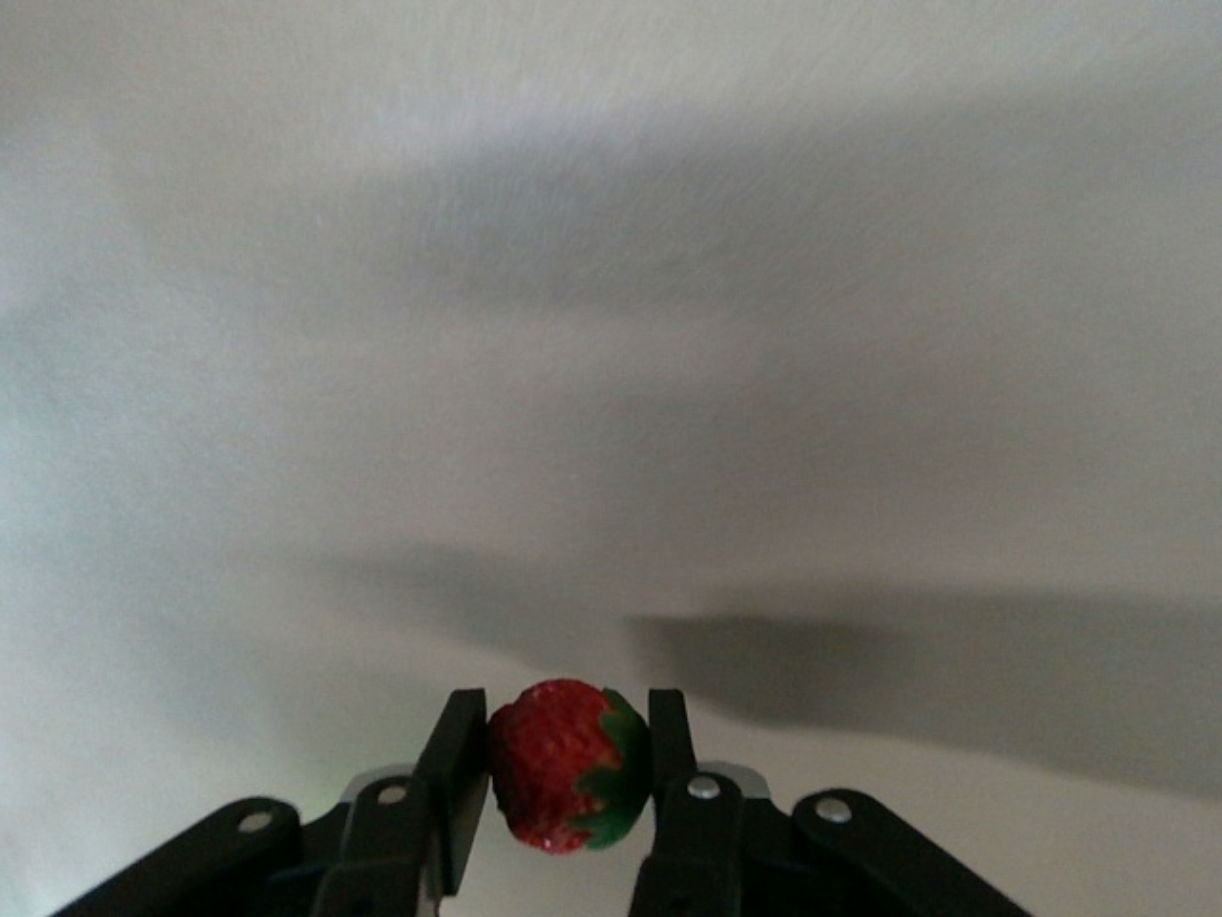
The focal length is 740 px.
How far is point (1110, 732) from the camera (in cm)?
14.4
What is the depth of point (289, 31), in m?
0.16
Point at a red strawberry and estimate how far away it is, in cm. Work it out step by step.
Pixel: (545, 767)
Endpoints: (568, 679), (568, 853)
Apparent span = 853 - 679 = 174 px
True span ≈ 3.1 cm
Depth = focal length · true span / apparent span = 740 · 3.1 / 174 = 13.2 cm
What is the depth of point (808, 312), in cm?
13.5
